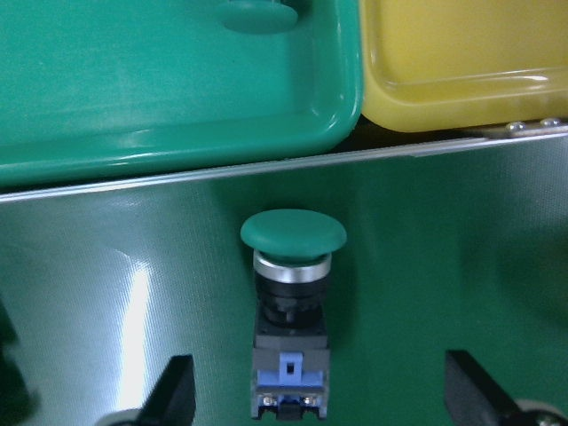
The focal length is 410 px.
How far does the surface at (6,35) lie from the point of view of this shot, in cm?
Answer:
Approximately 21.2 cm
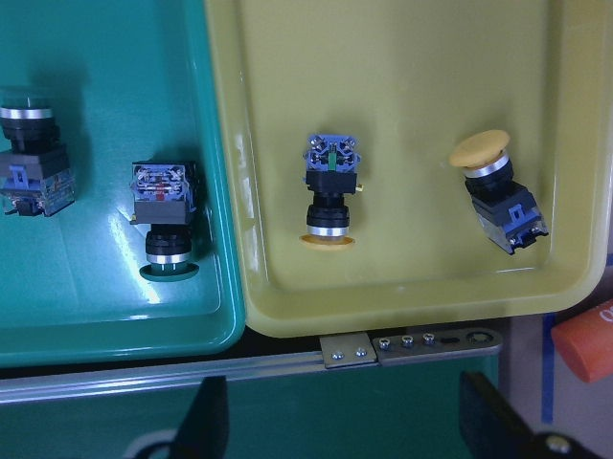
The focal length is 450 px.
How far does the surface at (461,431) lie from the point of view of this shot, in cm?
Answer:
Approximately 14.8 cm
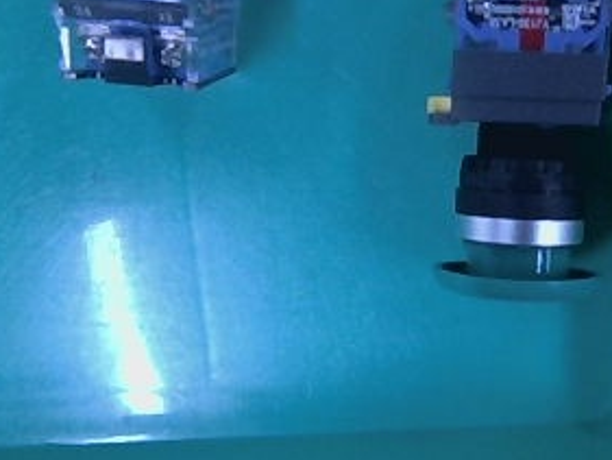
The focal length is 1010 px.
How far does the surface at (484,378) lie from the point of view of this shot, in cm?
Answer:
Approximately 25.3 cm
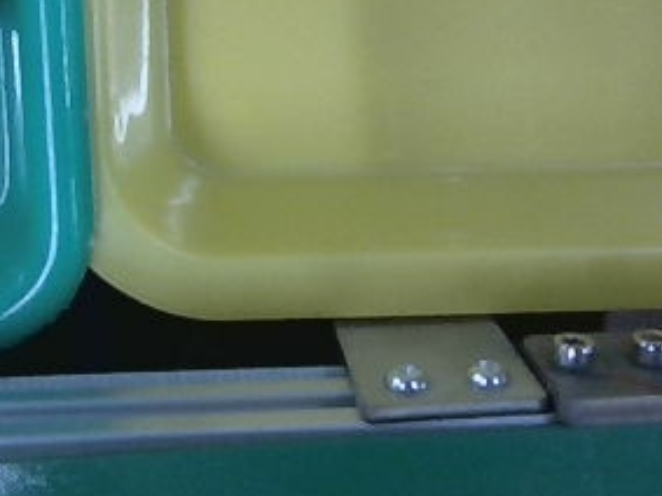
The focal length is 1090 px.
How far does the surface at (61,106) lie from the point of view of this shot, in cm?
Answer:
Approximately 20.5 cm
